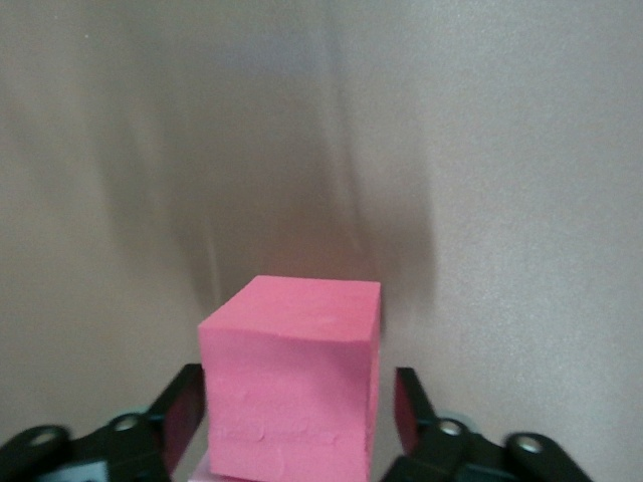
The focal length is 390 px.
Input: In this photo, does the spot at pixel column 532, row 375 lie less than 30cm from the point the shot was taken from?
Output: yes
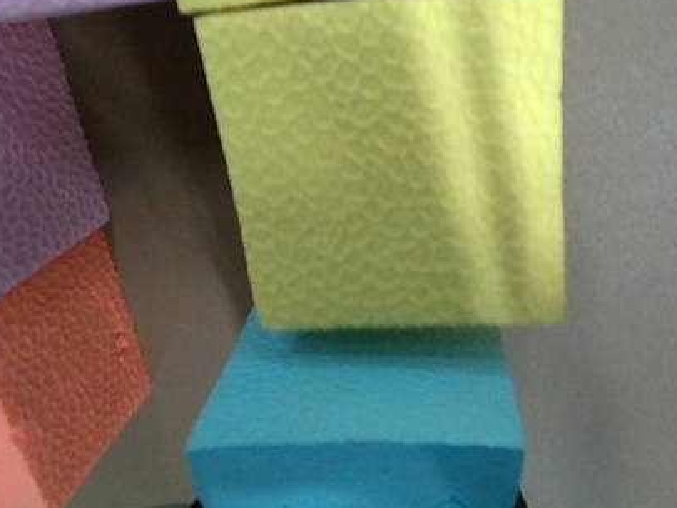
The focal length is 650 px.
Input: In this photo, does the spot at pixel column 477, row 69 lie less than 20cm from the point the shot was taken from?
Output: yes
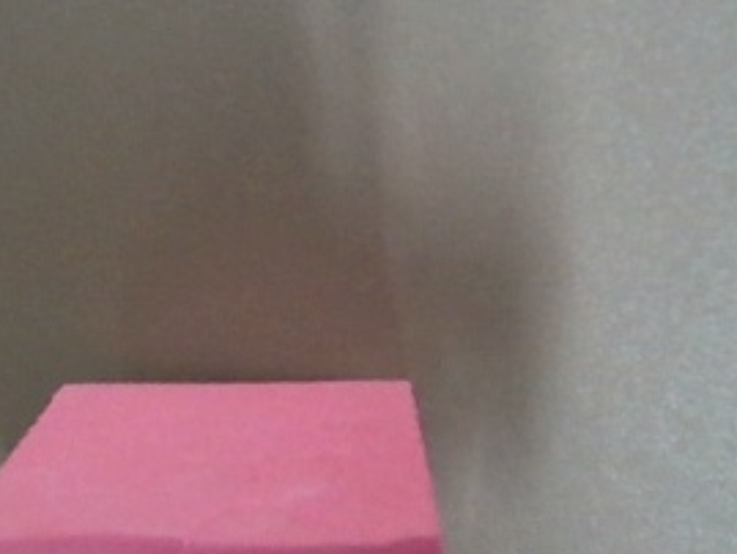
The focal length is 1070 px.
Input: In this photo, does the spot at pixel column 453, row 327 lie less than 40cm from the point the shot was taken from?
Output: yes
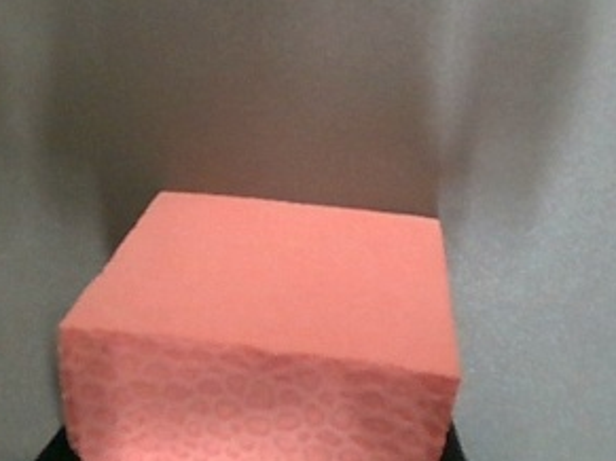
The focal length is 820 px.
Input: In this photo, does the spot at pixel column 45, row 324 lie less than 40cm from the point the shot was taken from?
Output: yes
